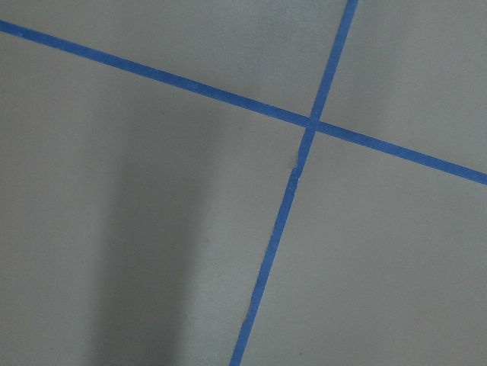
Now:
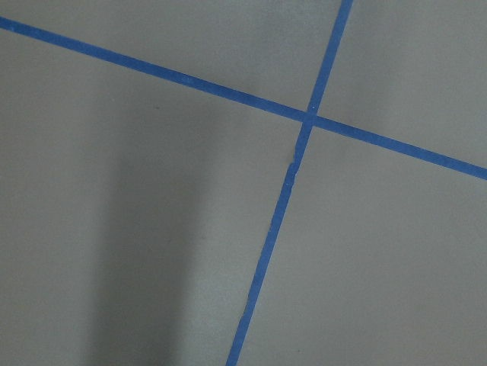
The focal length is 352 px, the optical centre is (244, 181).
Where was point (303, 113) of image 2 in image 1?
[307, 118]
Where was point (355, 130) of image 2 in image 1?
[358, 136]
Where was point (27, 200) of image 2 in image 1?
[33, 203]
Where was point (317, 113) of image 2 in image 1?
[320, 119]
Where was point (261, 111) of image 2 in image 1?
[265, 117]
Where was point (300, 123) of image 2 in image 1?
[303, 128]
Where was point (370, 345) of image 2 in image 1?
[372, 348]
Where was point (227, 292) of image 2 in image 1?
[230, 295]
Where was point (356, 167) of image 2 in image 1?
[358, 172]
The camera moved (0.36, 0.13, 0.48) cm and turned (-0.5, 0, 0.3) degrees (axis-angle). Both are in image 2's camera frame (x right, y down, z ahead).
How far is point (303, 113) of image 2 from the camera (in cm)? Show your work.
Same point in image 1: (307, 118)
Lens distortion: small
Without the rotation = (307, 118) rotated by (0.5, 0, -0.3) degrees = (307, 114)
Disparity in x = 307 − 303 = 4 px, too small to triangulate
Estimated depth ≈ 33.6 cm
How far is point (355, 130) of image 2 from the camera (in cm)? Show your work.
Same point in image 1: (358, 136)
Lens distortion: small
Without the rotation = (358, 136) rotated by (0.5, 0, -0.3) degrees = (358, 132)
Disparity in x = 358 − 355 = 3 px, too small to triangulate
Estimated depth ≈ 33.8 cm
